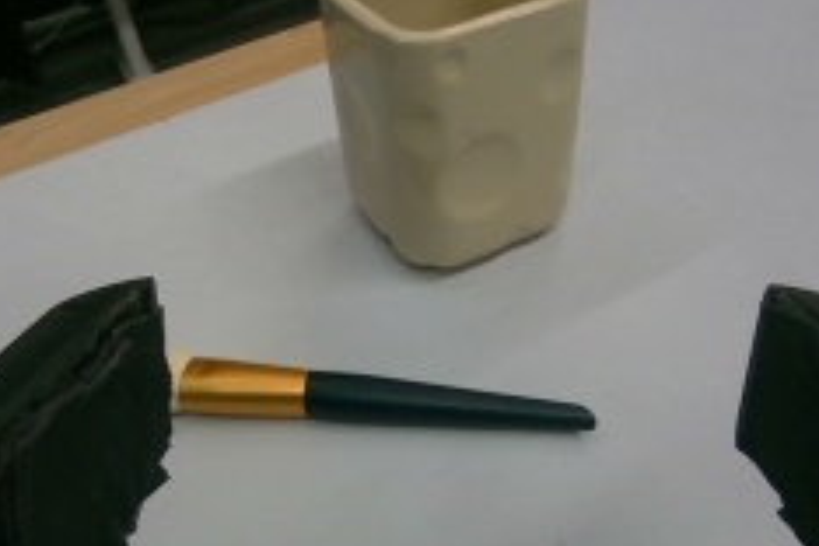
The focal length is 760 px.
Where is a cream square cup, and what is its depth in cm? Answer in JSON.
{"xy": [418, 71], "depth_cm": 25.0}
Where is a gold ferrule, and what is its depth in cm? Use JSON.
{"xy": [243, 390], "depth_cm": 26.9}
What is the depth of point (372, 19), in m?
0.257
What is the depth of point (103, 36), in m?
1.946
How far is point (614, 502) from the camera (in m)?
0.239
